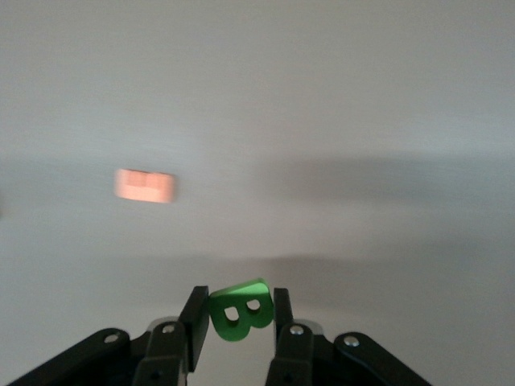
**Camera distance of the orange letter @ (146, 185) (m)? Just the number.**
0.210

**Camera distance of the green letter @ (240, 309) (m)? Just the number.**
0.155

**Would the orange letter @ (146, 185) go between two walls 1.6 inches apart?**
yes

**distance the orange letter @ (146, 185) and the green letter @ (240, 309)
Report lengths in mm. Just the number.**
108

